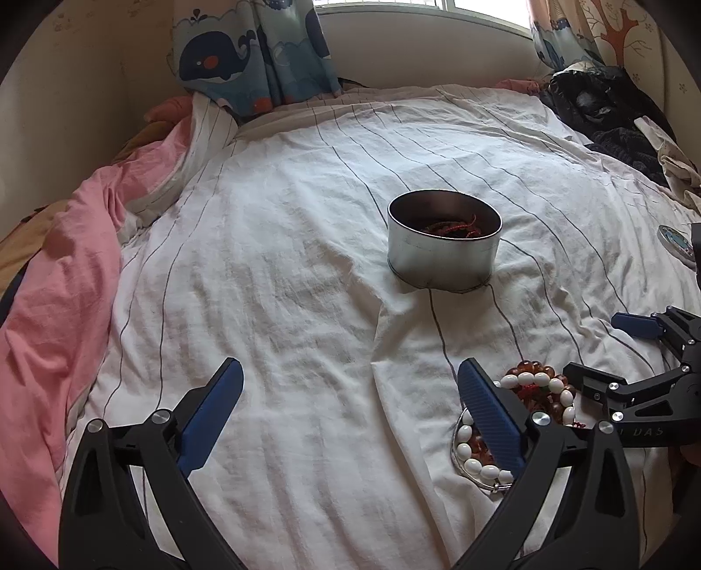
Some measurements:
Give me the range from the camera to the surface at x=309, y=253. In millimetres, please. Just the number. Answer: 225
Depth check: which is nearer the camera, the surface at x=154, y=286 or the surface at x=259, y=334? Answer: surface at x=259, y=334
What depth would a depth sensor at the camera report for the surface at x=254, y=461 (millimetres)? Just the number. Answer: 117
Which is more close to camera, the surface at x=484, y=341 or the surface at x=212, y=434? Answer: surface at x=212, y=434
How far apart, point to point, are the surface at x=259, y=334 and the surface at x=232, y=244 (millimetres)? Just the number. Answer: 119
